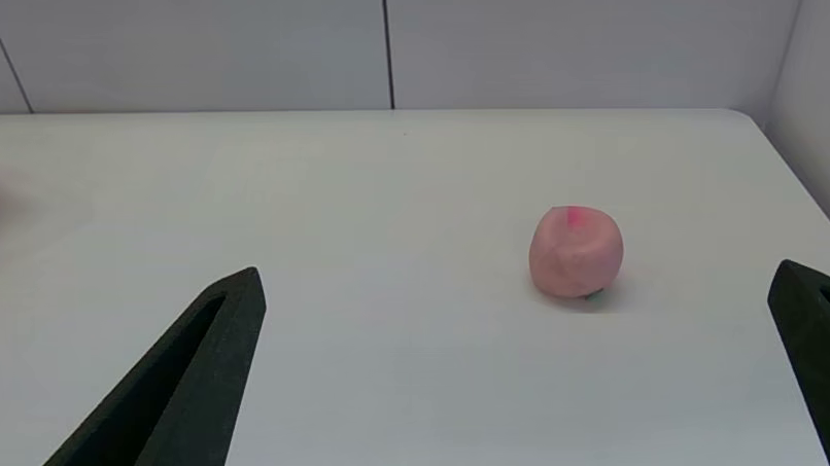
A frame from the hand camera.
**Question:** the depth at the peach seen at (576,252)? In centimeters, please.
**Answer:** 39.3 cm.

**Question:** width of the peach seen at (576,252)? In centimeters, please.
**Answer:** My estimate is 5.7 cm.

